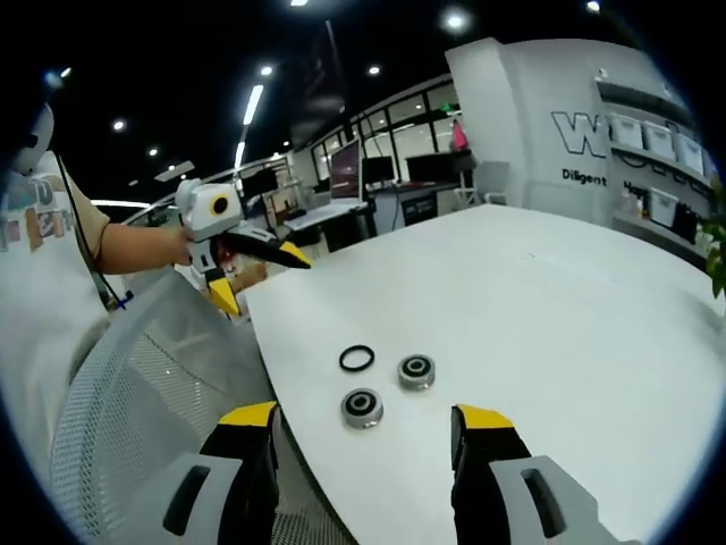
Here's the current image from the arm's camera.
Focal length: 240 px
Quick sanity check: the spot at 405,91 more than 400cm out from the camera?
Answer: no
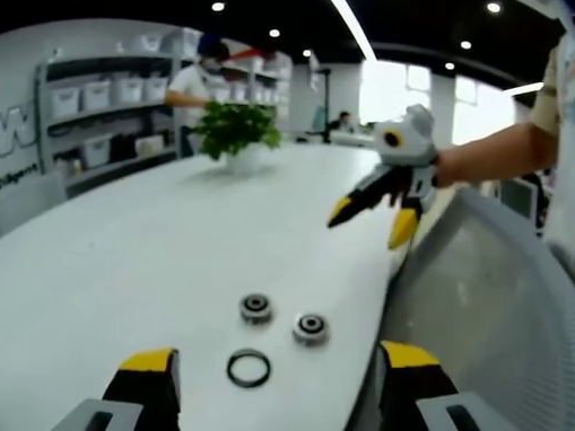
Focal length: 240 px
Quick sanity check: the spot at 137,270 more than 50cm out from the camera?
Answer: no
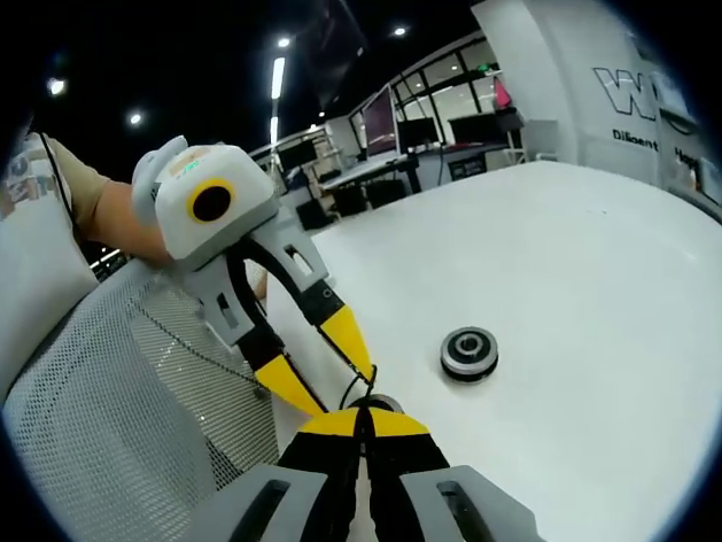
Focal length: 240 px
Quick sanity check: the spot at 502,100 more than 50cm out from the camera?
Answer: yes
